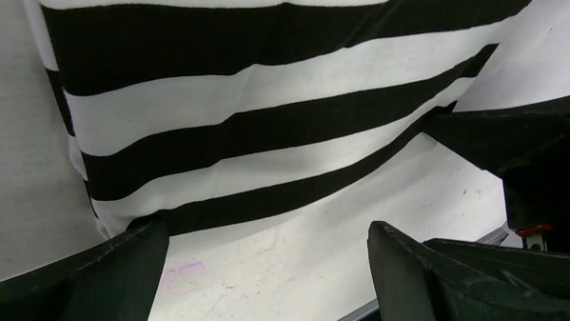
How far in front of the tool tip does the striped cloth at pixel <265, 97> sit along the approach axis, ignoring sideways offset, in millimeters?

26 millimeters

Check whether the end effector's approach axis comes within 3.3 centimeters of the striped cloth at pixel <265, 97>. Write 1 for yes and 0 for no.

0

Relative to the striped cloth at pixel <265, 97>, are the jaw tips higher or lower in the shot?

lower

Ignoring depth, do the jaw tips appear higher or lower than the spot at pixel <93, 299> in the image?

higher

